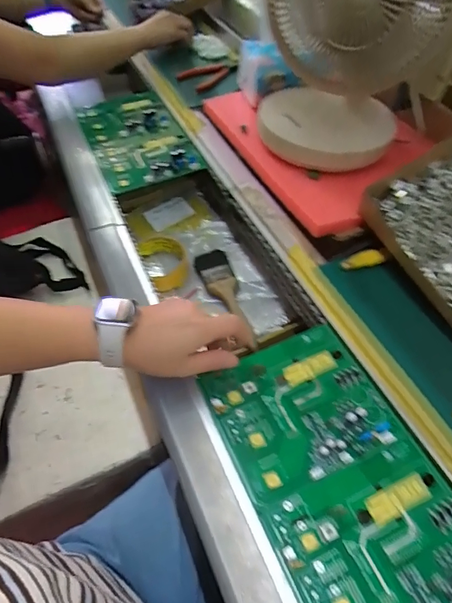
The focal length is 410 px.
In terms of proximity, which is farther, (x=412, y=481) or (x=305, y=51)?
(x=305, y=51)

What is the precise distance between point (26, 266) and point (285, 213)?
18.88 inches

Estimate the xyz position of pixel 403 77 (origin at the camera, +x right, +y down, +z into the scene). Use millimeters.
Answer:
(223, -281, 514)

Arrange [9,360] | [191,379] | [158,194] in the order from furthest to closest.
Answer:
[158,194] → [191,379] → [9,360]

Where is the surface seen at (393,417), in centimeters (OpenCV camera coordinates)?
(16.2, 11.2, 39.5)

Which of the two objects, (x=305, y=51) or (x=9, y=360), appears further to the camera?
(x=305, y=51)

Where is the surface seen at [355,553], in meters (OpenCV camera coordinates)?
(0.104, 0.201, 0.327)

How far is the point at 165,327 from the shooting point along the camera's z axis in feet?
1.203

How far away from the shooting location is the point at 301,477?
0.362 metres

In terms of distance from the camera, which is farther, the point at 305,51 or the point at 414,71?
the point at 305,51

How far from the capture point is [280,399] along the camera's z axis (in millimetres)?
409

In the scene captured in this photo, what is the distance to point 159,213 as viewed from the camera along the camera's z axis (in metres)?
0.686

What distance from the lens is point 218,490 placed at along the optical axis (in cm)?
35.0

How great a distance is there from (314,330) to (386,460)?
0.150 metres

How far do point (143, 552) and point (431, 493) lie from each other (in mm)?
305

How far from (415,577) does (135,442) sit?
405mm

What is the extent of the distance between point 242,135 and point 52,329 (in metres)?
0.423

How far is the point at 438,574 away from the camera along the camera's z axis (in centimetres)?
31.6

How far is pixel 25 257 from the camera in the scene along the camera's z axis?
76.6 centimetres

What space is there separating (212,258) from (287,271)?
14.6 cm

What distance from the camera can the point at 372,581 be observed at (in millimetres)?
316

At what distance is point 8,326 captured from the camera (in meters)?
0.366

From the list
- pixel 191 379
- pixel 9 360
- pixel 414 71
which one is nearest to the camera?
pixel 9 360
